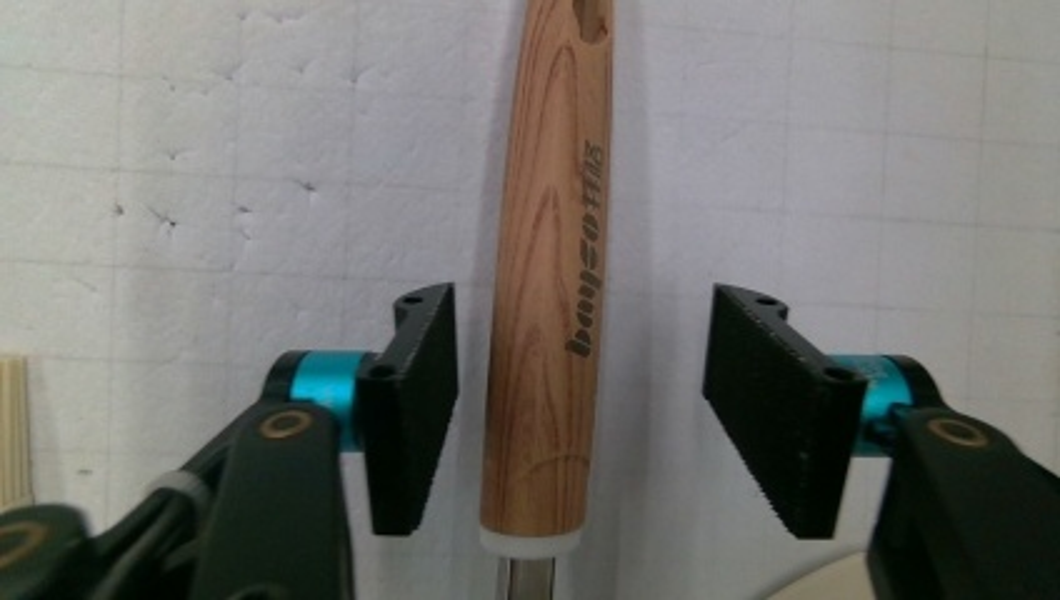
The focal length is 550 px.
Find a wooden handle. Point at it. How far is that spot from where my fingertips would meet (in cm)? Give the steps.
Where the fingertips would meet: pixel (576, 335), depth: about 11.4 cm
Wooden handle: pixel (553, 211), depth: about 9.5 cm
Ahead = object depth - fingertip depth = 9.5 - 11.4 = -1.9 cm
Right of the fingertips: about -0.6 cm
Down from the fingertips: about -2.3 cm
Total distance = sqrt(ahead^2 + right^2 + down^2) = sqrt((-1.9)^2 + (-0.6)^2 + (-2.3)^2) = 3.0 cm
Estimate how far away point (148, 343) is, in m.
0.112
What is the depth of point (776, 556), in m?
0.123
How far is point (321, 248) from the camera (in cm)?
11.5
